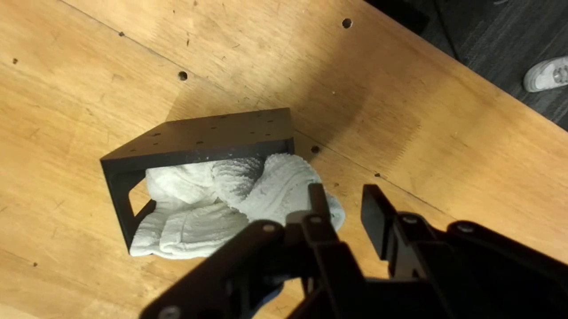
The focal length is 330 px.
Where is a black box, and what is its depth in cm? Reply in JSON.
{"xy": [226, 133], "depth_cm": 25.3}
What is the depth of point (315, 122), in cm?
34.9
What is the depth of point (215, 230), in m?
0.247
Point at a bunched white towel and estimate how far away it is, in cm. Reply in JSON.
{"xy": [239, 199], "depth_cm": 22.3}
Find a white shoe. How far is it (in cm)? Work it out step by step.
Pixel: (549, 76)
Edge pixels: (543, 61), (549, 89)
Apparent size = √((549 - 543)² + (89 - 61)²) = 29 px
Actual size ≈ 10.0 cm
Depth = focal length · actual size / apparent size = 330 · 10.0 / 29 = 113.8 cm
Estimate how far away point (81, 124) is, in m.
0.348
